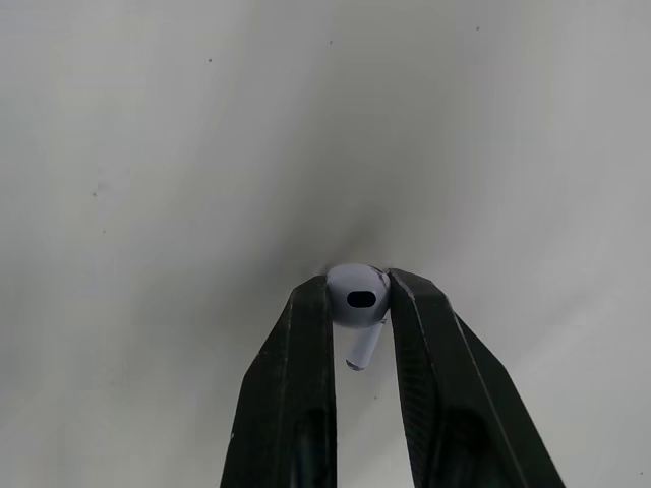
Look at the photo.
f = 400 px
**Question:** How far does the camera sit from point (373, 120) in metres? Leave out the unit.
**Answer:** 0.088

**Question:** Along the viewing direction, how far away is point (313, 195) in metres? Leave out the unit.
**Answer:** 0.095

**Question:** Along the viewing direction, how far away is point (121, 180) in metres? Leave out the unit.
**Answer:** 0.088

**Question:** the depth at point (350, 131) in metres? Leave out the unit.
**Answer:** 0.089

**Question:** Compute the depth of point (180, 160) in camera coordinates. I need it in metres. Leave out the unit.
**Answer:** 0.087

